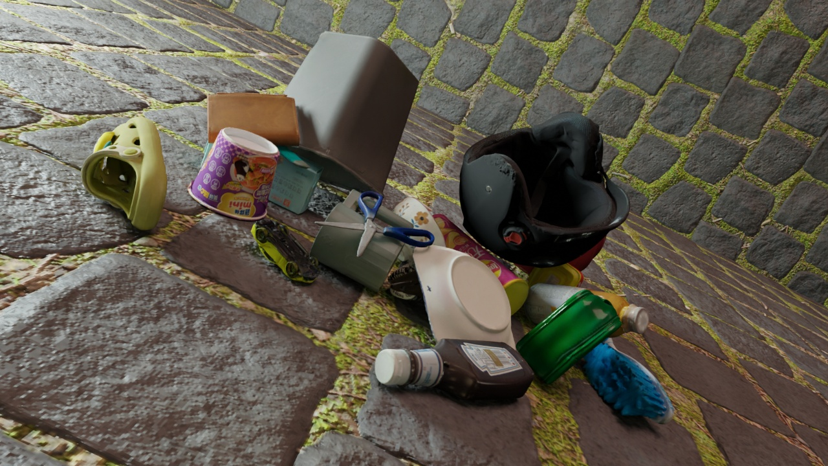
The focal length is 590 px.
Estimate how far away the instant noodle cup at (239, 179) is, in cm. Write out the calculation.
Endpoints: (253, 133), (222, 214)
True size ≈ 12.1 cm
Size in pixels = √((253 - 222)² + (214 - 133)²) = 87 px
Distance = focal length × true size / size in pixels = 590 × 12.1 / 87 = 82.1 cm
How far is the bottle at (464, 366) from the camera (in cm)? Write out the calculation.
Endpoints: (374, 364), (534, 375)
True size ≈ 17.7 cm
Size in pixels = √((534 - 374)² + (375 - 364)²) = 160 px
Distance = focal length × true size / size in pixels = 590 × 17.7 / 160 = 65.3 cm
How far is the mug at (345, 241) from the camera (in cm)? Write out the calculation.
Endpoints: (324, 219), (396, 259)
True size ≈ 11.1 cm
Size in pixels = √((396 - 324)² + (259 - 219)²) = 82 px
Distance = focal length × true size / size in pixels = 590 × 11.1 / 82 = 79.9 cm
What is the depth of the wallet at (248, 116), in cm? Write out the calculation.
Endpoints: (207, 117), (298, 120)
True size ≈ 13.7 cm
Size in pixels = √((298 - 207)² + (120 - 117)²) = 91 px
Distance = focal length × true size / size in pixels = 590 × 13.7 / 91 = 88.8 cm
